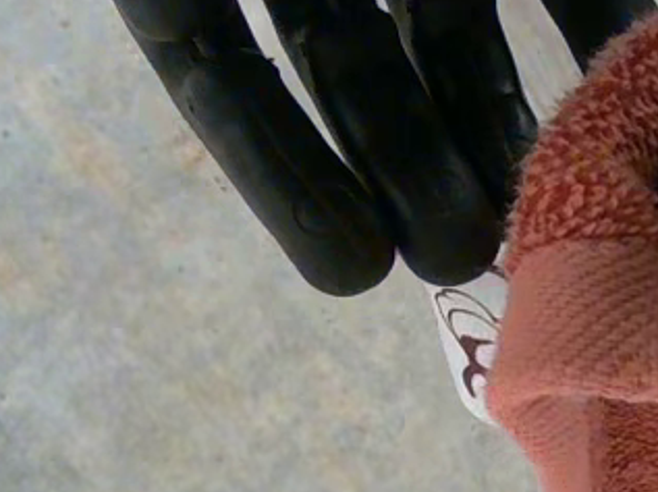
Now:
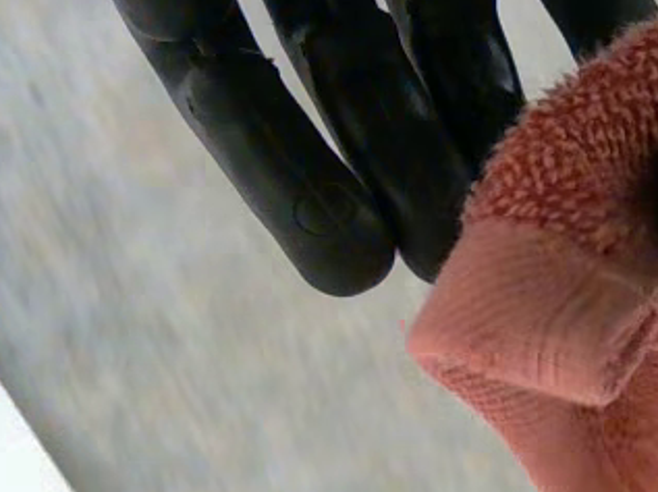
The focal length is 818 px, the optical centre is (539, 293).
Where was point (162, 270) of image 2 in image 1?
[53, 405]
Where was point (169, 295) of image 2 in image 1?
[65, 430]
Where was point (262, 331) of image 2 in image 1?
[175, 447]
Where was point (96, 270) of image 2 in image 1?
out of view
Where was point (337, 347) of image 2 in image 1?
[259, 448]
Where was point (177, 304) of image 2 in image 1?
[76, 437]
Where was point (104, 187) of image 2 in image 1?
out of view
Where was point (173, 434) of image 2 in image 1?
out of view
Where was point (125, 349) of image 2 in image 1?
out of view
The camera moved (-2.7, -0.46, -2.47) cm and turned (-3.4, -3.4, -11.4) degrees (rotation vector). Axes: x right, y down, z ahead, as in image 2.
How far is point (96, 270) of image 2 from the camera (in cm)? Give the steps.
Match in image 1: out of view, so can't triangulate
Depth by eye ≈ 59.2 cm
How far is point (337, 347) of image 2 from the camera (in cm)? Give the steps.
Match in image 1: (259, 448)
Lens distortion: small
Corrected for the turn = (259, 448) rotated by (3.4, 3.4, 11.4) degrees = (294, 344)
Disparity in x = 294 − 337 = -43 px
Pixels from centre = 294 − 539 = -245 px
Depth = (focal length × move right − pixels from centre × move ahead) ÷ disparity = (818 × (-2.7) − (-245) × (-2.47)) ÷ (-43) = (-2208.6 − 605.15) ÷ (-43) = -2813.75 ÷ (-43) = 65.4 cm
